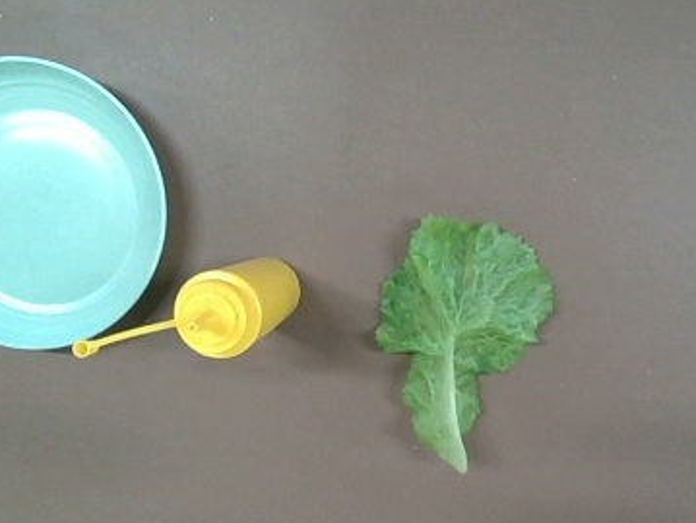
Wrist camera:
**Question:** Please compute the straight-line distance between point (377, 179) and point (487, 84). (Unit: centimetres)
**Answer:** Around 9.9 cm.

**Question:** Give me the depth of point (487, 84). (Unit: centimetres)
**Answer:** Around 51.9 cm.

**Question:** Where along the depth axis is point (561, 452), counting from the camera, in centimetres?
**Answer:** Around 52.7 cm.

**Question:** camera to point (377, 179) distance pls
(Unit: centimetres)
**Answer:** Around 53.2 cm.

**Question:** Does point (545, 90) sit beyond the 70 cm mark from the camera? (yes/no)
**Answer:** No.

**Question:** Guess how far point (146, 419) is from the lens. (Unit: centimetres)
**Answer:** Around 56.3 cm.

